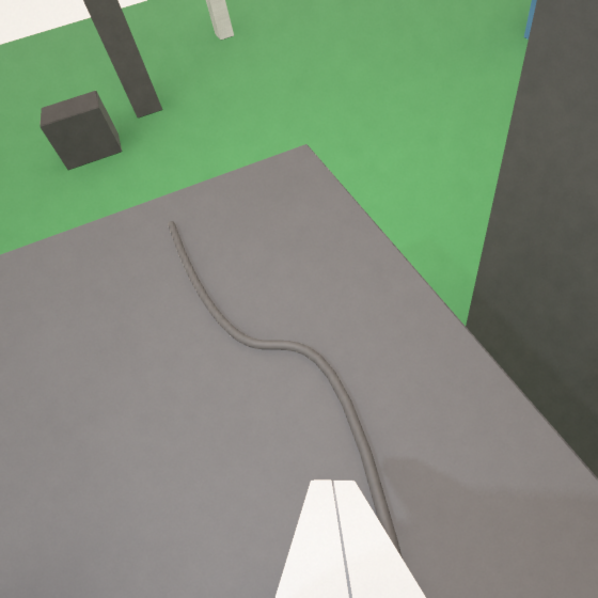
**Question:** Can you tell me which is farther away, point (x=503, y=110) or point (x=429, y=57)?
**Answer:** That would be point (x=429, y=57).

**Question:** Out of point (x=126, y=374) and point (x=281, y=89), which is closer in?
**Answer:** That's point (x=126, y=374).

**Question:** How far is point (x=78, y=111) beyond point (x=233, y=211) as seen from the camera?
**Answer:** Roughly 4.7 feet.

